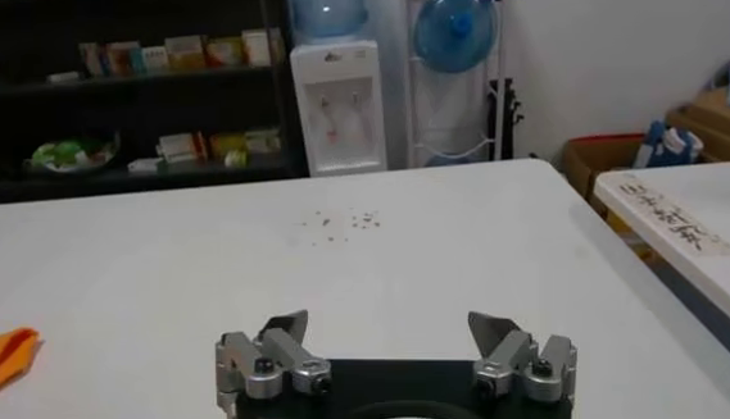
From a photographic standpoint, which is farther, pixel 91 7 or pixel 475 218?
pixel 91 7

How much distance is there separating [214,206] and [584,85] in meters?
1.732

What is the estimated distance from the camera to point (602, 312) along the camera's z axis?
1.208 feet

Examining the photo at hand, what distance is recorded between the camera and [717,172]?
1.595 feet

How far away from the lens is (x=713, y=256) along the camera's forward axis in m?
0.352

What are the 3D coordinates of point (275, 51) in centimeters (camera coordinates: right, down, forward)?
(-32.2, -56.4, 154.1)

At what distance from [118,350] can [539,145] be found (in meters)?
1.902

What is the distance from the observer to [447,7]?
4.564ft

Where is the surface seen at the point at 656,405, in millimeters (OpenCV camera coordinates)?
(201, 136, 285)

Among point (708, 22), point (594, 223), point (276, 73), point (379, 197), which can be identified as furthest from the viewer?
point (708, 22)

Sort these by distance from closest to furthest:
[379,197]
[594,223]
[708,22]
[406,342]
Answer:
[406,342] → [594,223] → [379,197] → [708,22]

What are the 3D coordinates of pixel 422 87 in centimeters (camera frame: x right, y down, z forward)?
(24.8, -52.1, 183.6)

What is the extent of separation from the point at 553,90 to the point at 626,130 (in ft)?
1.322

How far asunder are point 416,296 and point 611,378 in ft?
0.576

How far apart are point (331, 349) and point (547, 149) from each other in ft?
6.038

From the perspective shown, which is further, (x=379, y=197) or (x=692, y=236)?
(x=379, y=197)

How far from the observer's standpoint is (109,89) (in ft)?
5.986

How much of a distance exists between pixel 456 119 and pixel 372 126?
51.6cm

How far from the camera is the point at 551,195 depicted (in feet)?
1.853

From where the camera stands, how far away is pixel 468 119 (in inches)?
74.45

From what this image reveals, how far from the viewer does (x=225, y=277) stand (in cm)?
47.7

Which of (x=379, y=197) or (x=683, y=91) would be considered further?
(x=683, y=91)

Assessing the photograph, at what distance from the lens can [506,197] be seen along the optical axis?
0.572 metres
